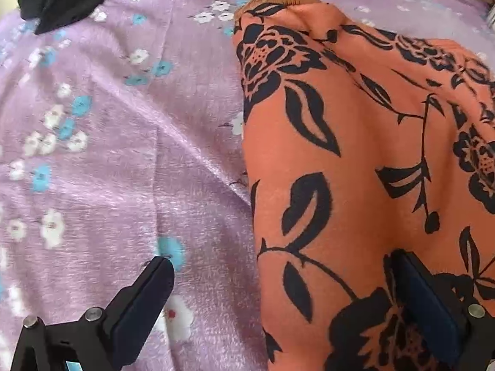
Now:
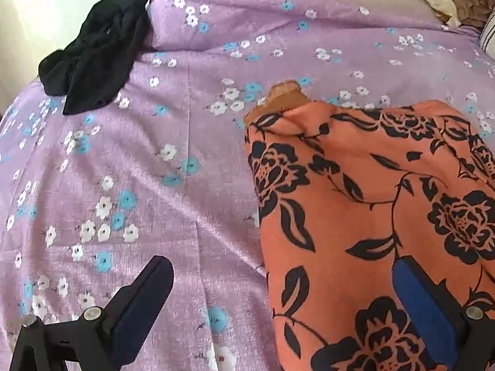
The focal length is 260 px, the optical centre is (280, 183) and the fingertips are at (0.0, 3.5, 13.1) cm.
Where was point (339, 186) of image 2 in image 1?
[361, 85]
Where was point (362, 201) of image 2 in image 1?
[391, 108]
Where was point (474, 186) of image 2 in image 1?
[494, 136]
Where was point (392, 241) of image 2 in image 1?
[420, 172]
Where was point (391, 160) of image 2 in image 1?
[412, 79]
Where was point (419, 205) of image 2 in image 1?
[449, 130]
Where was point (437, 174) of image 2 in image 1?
[461, 106]
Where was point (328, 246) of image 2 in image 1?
[357, 152]
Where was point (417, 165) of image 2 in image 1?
[440, 92]
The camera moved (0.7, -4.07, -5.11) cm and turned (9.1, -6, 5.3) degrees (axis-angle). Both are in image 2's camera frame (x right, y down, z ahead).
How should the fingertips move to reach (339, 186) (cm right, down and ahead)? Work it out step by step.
Match in image 1: (361, 85)
Lens distortion: too large to triangulate
Estimated depth ≈ 18.1 cm
Right of the camera = (x − centre x) × depth / focal length = (339 − 280) × 18.1 / 260 = 4.1 cm
Down from the camera = (y − centre y) × depth / focal length = (186 − 183) × 18.1 / 260 = 0.2 cm
From the fingertips = (right, down, depth) − fingertips = (4.1, 0.2, 18.1) − (0.0, 3.5, 13.1) = (4.1, -3.3, 5.0) cm
Would closing now pinch that exact spot? no
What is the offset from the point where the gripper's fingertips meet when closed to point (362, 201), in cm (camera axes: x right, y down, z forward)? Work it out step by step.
Match in image 1: (391, 108)
Lens distortion: too large to triangulate
Estimated depth ≈ 17.3 cm
Right of the camera ≈ 5.7 cm
Down from the camera ≈ 1.3 cm
From the fingertips = (right, down, depth) − fingertips = (5.7, 1.3, 17.3) − (0.0, 3.5, 13.1) = (5.7, -2.2, 4.2) cm
Would closing now pinch that exact spot? no
